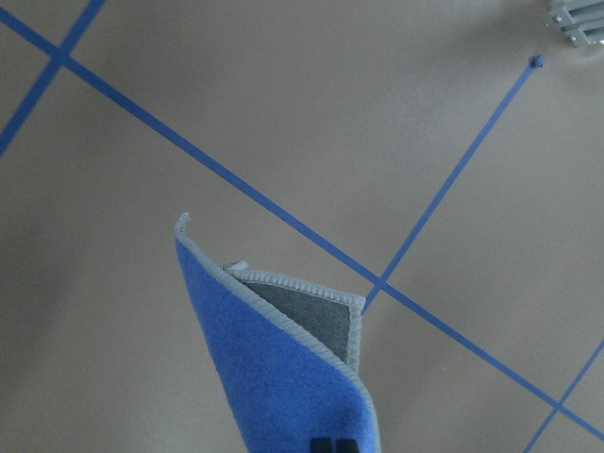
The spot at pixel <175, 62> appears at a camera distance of 41.1 cm.
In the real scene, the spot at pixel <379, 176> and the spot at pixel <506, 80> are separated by 19.4 cm, point to point.
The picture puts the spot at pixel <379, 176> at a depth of 50.0 cm.
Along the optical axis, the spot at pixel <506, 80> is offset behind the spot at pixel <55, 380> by 7.8 cm.
